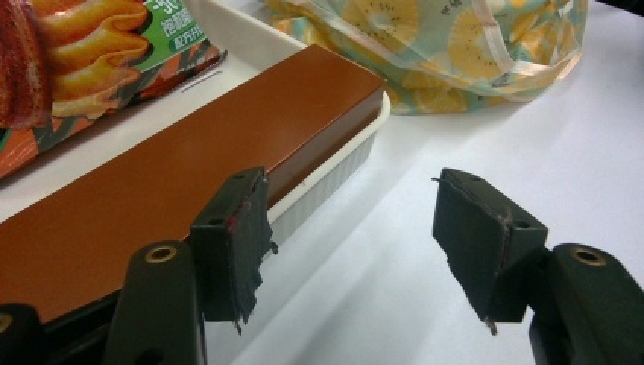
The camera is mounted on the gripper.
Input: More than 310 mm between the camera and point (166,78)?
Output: no
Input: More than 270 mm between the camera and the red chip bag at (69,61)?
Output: no
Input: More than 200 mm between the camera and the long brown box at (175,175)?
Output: no
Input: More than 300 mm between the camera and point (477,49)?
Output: no
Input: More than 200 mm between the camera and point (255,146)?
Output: no
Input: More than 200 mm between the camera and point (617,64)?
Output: yes
